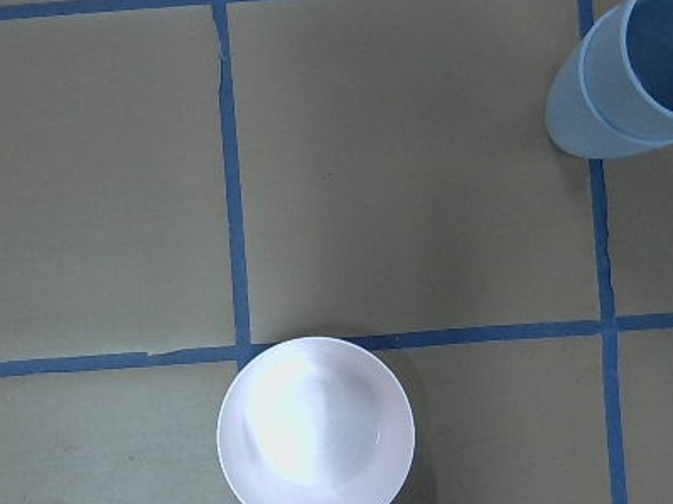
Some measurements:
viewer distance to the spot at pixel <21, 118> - 51.7 centimeters.
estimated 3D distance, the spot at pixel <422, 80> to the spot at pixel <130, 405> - 29.0 centimeters.
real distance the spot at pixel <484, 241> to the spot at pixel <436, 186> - 4.9 centimeters.
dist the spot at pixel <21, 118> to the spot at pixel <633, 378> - 44.0 centimeters.
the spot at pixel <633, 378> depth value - 51.9 centimeters.
